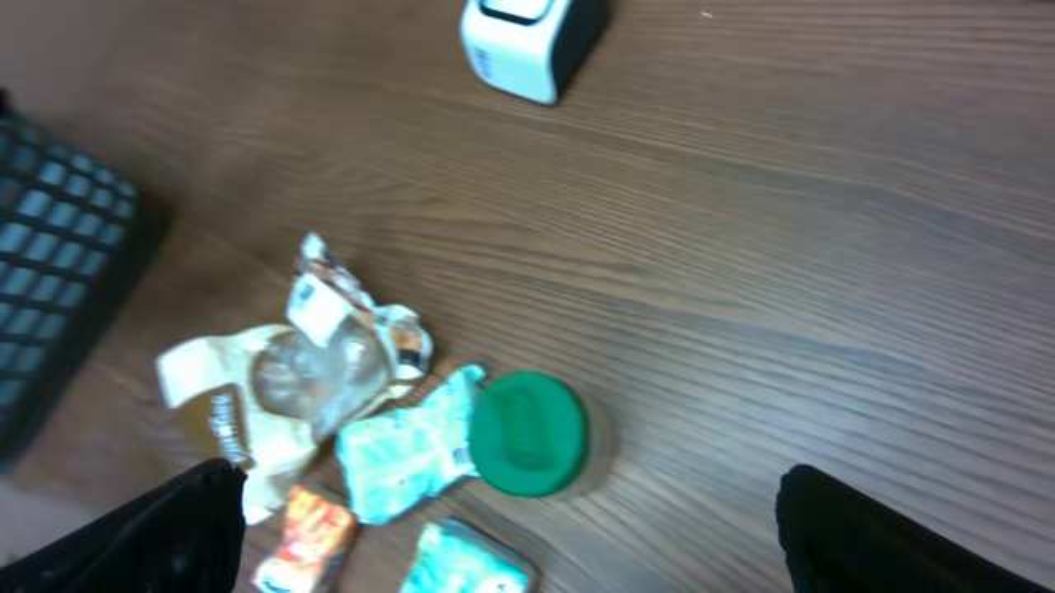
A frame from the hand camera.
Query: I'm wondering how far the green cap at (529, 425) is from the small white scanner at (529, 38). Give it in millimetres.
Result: 289
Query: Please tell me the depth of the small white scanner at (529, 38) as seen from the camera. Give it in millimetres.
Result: 403
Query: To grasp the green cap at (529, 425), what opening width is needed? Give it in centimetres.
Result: 6.5
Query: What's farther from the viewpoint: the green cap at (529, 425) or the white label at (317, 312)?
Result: white label
